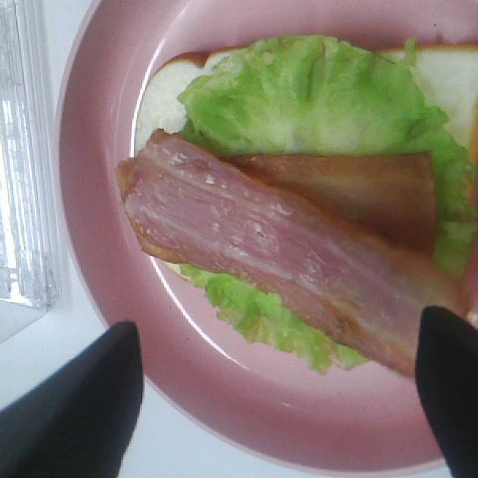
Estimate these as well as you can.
Question: Sweeping your gaze up the frame from its lower edge, which would you notice first, the bacon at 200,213 or the sandwich?
Answer: the bacon

Question: If I tell someone standing where the camera is to look left of the lettuce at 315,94 to find the bacon, is that correct advice?
Answer: yes

Question: If something is placed just right of the lettuce in the picture, is it on the side of the lettuce that faces the bacon?
Answer: no

Question: If this photo were printed on thin paper and viewed from the printed side, on which side would the plate at 357,420 be: right or left?
Answer: right

